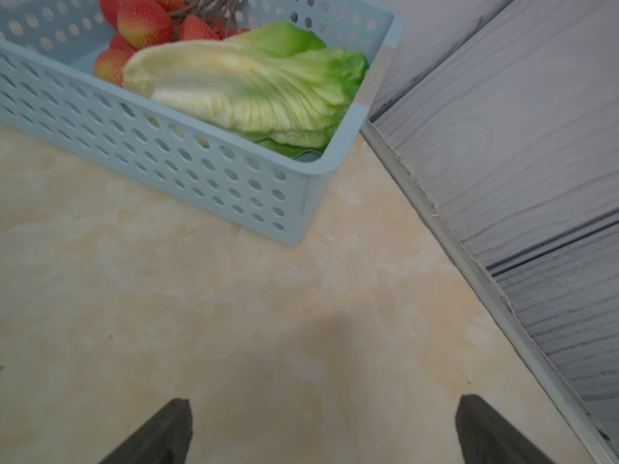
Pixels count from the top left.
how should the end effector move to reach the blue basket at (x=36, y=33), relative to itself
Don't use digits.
Left twenty-two centimetres, up thirteen centimetres and forward nineteen centimetres
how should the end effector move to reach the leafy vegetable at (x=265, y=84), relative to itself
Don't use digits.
Left four centimetres, up ten centimetres and forward fourteen centimetres
